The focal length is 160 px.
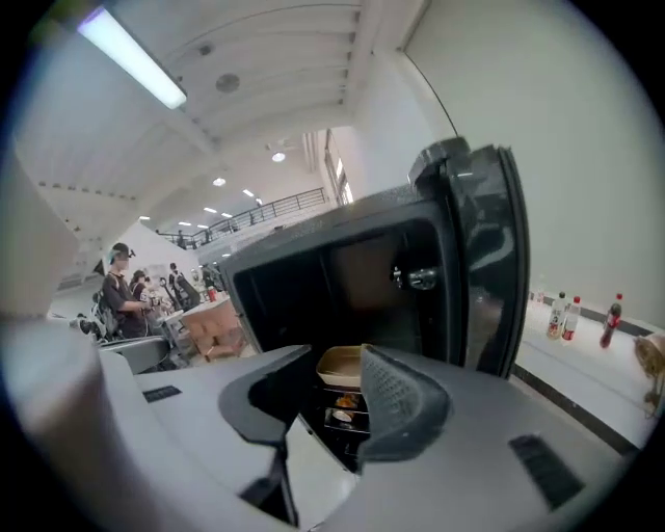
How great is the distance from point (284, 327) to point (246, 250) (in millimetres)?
212

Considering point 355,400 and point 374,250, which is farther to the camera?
point 374,250

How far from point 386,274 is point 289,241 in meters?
0.38

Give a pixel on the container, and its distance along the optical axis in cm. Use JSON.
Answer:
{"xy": [340, 367], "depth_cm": 41.3}

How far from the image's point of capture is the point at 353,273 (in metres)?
0.54

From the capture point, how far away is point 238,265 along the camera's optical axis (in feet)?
0.84

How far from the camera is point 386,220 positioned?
153 millimetres

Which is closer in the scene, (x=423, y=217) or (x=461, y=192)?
(x=461, y=192)

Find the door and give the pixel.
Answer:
[484, 271]

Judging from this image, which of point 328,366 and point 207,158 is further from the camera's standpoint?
point 207,158

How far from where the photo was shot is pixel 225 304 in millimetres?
1940

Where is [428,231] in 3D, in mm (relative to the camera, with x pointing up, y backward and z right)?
(40, -147, 97)

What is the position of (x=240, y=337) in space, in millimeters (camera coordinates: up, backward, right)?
(-1023, -2078, -1440)

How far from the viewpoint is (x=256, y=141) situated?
174.1 cm

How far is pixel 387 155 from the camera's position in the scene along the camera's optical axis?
1.49m

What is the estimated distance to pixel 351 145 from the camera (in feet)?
7.68

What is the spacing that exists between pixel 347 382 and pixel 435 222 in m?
0.40

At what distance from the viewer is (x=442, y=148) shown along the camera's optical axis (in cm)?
8.0

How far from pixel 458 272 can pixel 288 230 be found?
0.666 feet
